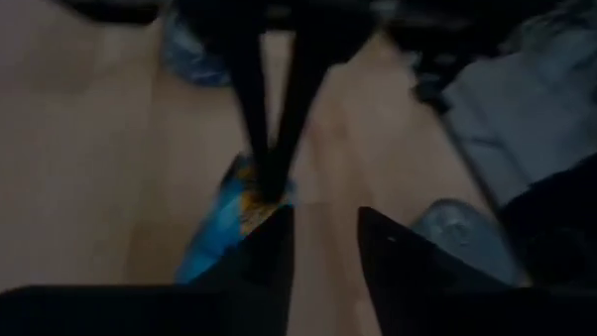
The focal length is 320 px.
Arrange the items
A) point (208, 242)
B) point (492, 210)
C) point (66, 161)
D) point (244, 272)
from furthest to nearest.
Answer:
1. point (492, 210)
2. point (66, 161)
3. point (208, 242)
4. point (244, 272)

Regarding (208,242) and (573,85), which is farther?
(573,85)

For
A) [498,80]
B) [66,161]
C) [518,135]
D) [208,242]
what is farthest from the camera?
[498,80]

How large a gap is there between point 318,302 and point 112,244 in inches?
5.10

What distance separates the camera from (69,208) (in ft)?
0.62

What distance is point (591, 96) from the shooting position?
10.889 ft

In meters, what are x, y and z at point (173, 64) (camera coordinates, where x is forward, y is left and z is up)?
(0.282, 0.110, 0.091)

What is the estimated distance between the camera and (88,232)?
18.4 centimetres

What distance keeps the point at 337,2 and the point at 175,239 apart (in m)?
0.16

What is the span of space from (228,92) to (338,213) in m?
0.15

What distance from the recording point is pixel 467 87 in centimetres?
261.3

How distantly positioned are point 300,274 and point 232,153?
0.354 ft

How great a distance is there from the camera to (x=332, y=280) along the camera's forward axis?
220 mm

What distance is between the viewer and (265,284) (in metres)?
0.06

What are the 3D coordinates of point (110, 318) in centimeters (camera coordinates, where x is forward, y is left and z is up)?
(3.6, 2.1, -1.7)

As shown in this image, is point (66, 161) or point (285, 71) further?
point (285, 71)

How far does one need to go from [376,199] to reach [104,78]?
0.25 meters

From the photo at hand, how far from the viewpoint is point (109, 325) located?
36mm

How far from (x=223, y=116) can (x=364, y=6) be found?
193mm

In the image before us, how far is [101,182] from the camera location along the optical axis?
205 mm

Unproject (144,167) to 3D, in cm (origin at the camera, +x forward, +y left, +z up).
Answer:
(22.2, 10.7, 0.1)

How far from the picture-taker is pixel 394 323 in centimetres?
7.6

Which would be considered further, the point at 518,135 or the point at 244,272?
the point at 518,135
